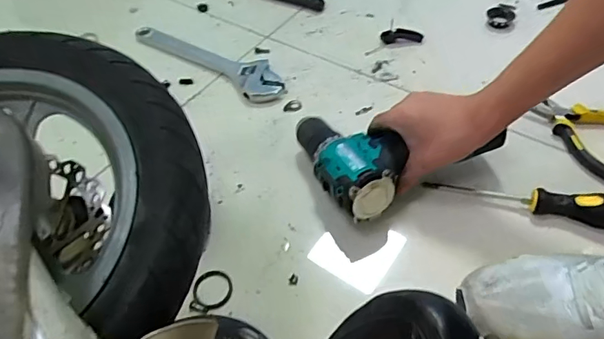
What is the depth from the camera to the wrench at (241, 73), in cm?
71.3
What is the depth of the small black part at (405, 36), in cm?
71.3
